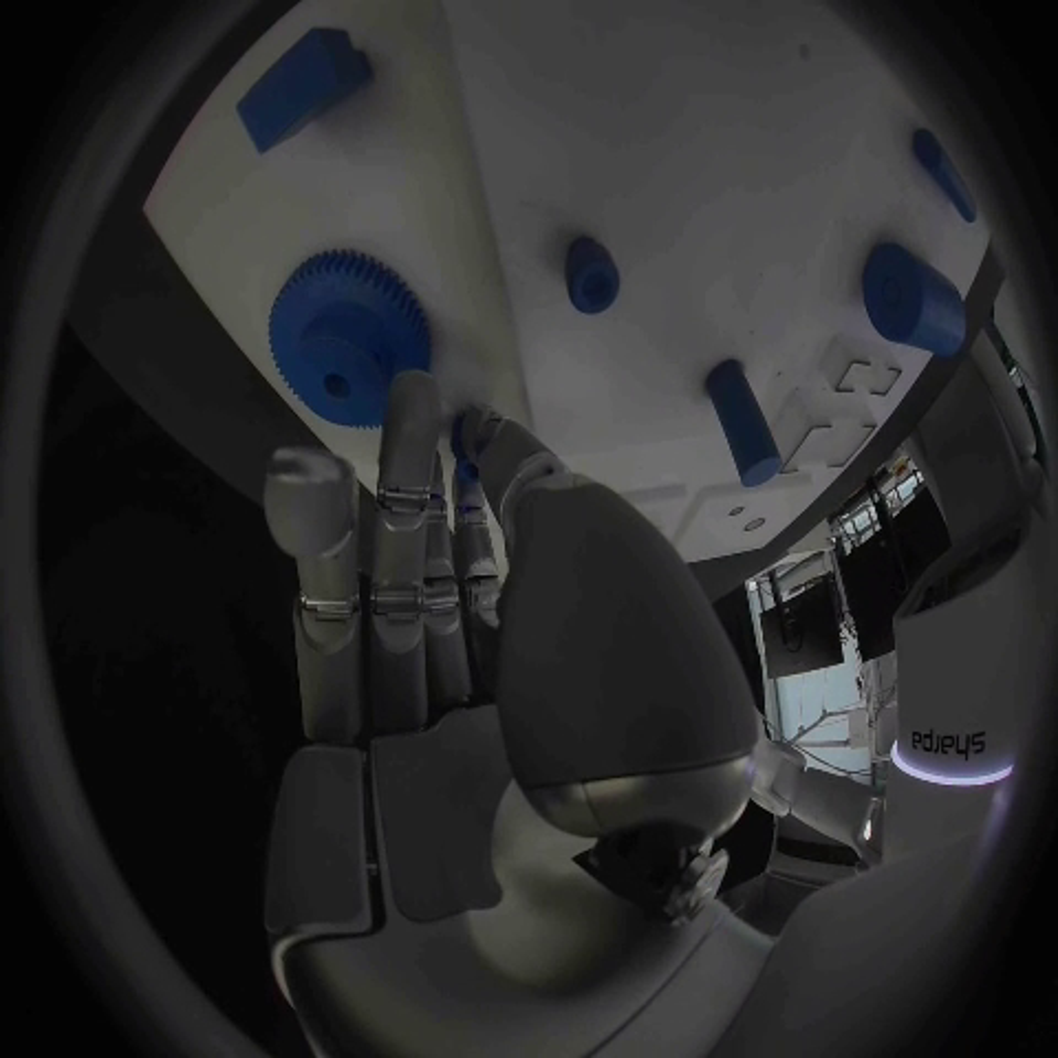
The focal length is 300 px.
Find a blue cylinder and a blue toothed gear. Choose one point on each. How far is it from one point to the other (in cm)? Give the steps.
Blue cylinder: at (750, 441), depth ≈ 8.1 cm
Blue toothed gear: at (342, 325), depth ≈ 7.3 cm
Offset across the image ≈ 13.5 cm
Depth offset = 8.1 - 7.3 = 0.8 cm
Distance = sqrt(offset across the image^2 + depth offset^2) = sqrt(13.5^2 + 0.8^2) = 13.5 cm
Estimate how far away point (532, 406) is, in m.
0.112
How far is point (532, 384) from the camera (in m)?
0.103
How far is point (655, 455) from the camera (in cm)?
16.1
